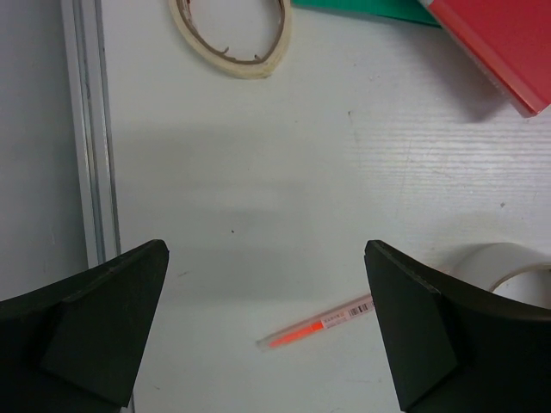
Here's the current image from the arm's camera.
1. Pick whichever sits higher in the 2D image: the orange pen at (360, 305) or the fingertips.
The fingertips.
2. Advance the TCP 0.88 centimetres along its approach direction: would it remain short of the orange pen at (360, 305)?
Yes.
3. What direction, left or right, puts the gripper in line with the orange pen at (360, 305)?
right
